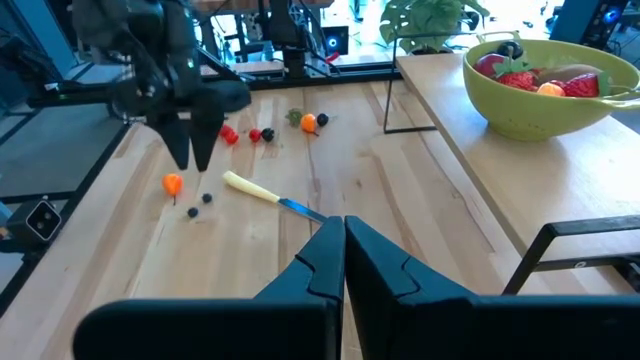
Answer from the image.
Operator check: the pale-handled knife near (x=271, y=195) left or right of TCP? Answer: I'm going with left.
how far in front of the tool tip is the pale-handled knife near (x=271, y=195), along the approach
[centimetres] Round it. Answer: Looks like 36 centimetres.
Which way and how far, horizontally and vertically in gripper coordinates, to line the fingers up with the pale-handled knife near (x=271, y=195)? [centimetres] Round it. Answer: Move the gripper 8 centimetres to the left and 14 centimetres down.
